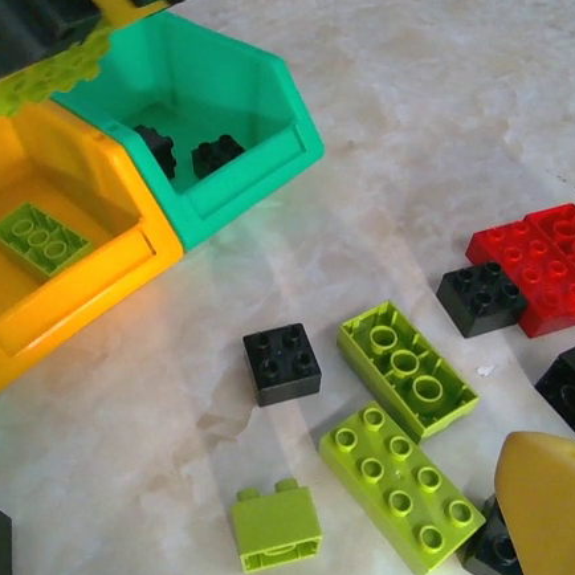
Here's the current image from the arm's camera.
How far off are the gripper fingertips from the small lime brick? ~120 mm.
